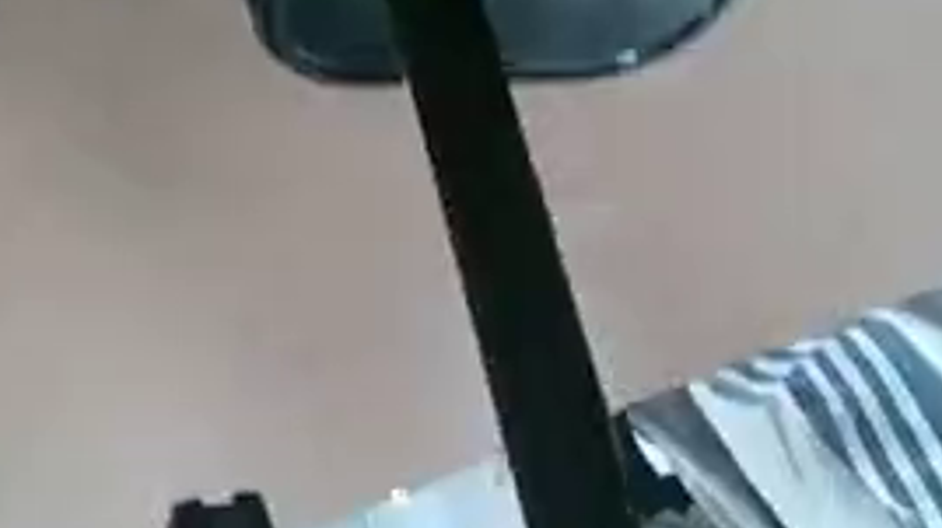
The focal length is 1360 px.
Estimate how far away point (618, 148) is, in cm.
42.3
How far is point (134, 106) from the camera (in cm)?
34.1
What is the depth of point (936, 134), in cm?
47.1
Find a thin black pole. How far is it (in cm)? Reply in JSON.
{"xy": [544, 389], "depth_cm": 22.4}
